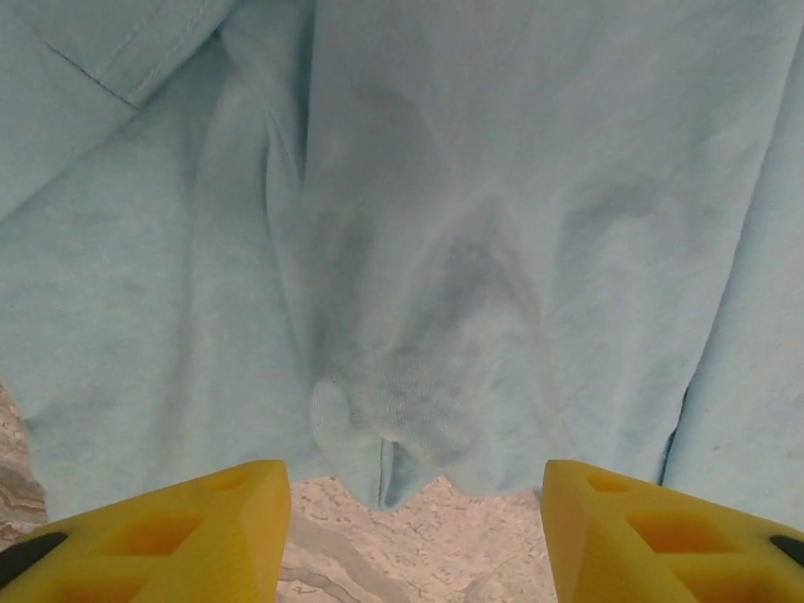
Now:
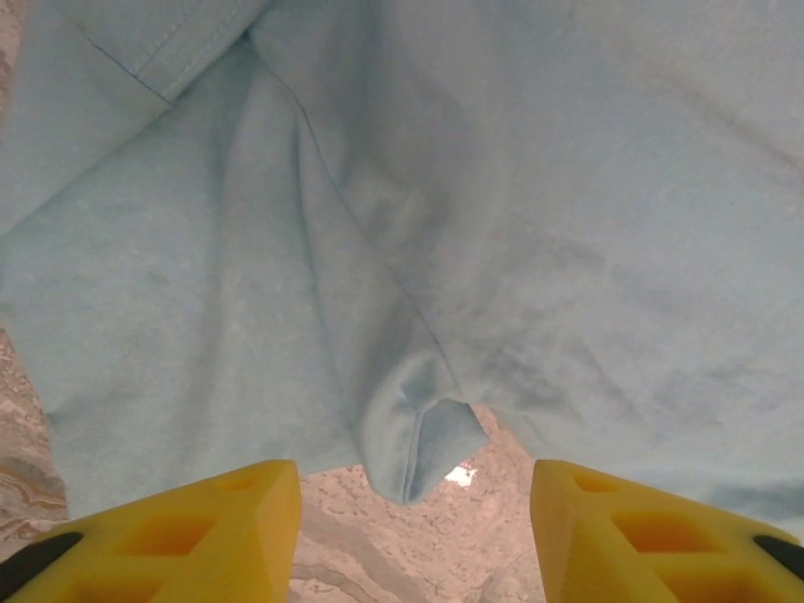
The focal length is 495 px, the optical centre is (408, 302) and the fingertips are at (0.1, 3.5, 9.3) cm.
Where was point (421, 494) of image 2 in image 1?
[399, 502]
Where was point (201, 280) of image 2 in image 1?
[177, 290]
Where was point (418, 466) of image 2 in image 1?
[396, 476]
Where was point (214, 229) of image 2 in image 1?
[188, 237]
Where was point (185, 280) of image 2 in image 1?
[161, 290]
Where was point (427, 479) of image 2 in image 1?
[406, 488]
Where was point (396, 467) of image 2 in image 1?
[371, 477]
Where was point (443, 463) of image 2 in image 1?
[423, 474]
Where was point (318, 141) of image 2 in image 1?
[284, 148]
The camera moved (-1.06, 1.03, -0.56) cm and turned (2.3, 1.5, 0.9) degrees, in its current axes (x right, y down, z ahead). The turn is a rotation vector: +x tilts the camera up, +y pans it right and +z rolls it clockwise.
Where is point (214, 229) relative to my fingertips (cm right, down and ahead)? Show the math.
Same point in image 1: (188, 237)
Lens distortion: small
With the camera's turn undone = (188, 237) rotated by (-2.3, -1.5, -0.9) degrees = (172, 260)
Parallax in x = 172 - 214 = -42 px
Pixels from centre = 172 - 408 = -236 px
Depth = (focal length · move right - pixels from centre · move ahead) / parallax = (495 · (-1.06) - (-236) · (-0.56)) / (-42) = (-524.7 - 132.16) / (-42) = -656.86 / (-42) = 15.6 cm
Right of the camera = (x - centre x) · depth / focal length = (214 - 408) · 15.6 / 495 = -6.1 cm
Down from the camera = (y - centre y) · depth / focal length = (229 - 302) · 15.6 / 495 = -2.3 cm
Offset = (right, down, depth) - fingertips = (-6.1, -2.3, 15.6) - (0.1, 3.5, 9.3) = (-6.2, -5.8, 6.3) cm
Between the fingers? no
